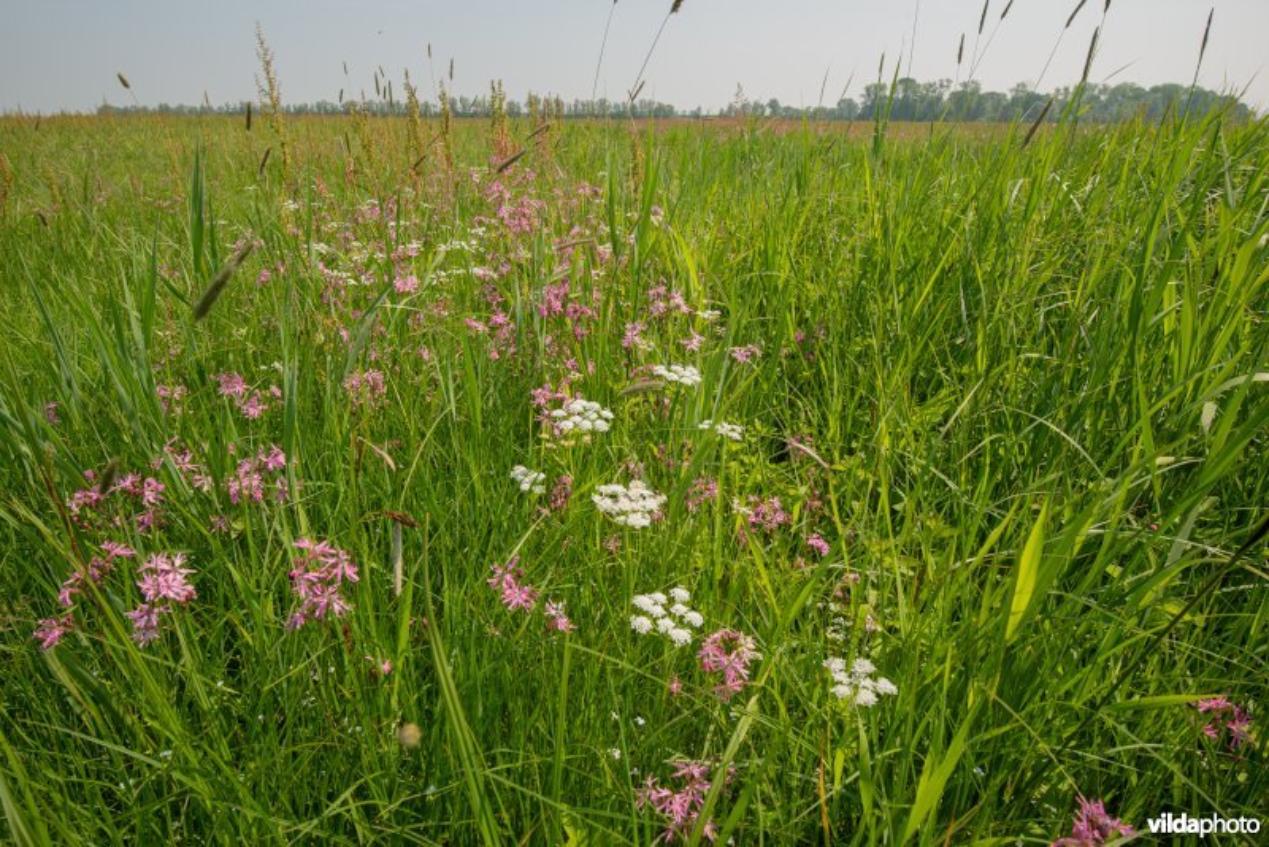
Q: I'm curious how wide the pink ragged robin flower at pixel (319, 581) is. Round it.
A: about 4cm
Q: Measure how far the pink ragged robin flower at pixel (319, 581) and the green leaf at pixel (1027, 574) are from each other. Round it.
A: about 45cm
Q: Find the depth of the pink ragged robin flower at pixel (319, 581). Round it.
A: about 55cm
